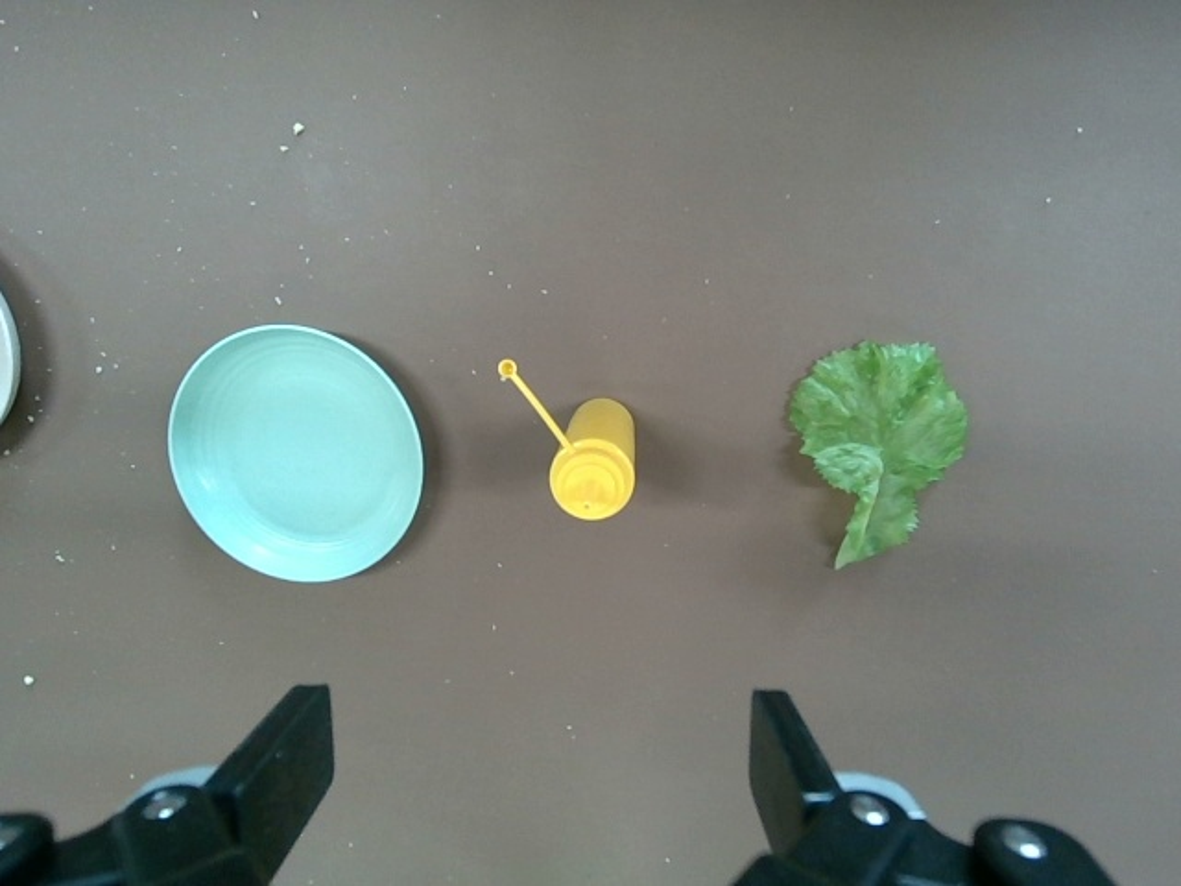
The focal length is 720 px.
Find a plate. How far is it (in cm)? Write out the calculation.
Position in the image: (292, 434)
Edges: (200, 358), (391, 549)
Apparent span = sqrt((391 - 200)^2 + (549 - 358)^2) = 270 px
Actual span ≈ 19.8 cm
Distance from the camera = focal length * actual span / apparent span = 720 * 19.8 / 270 = 52.8 cm
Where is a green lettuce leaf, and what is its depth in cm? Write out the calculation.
Position in the image: (879, 419)
Edges: (855, 348), (914, 529)
Apparent span = sqrt((914 - 855)^2 + (529 - 348)^2) = 190 px
Actual span ≈ 14.2 cm
Distance from the camera = focal length * actual span / apparent span = 720 * 14.2 / 190 = 53.8 cm
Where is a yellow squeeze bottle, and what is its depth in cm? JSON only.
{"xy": [593, 471], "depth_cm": 38.8}
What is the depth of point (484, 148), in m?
0.498
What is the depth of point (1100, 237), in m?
0.481
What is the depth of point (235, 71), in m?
0.499
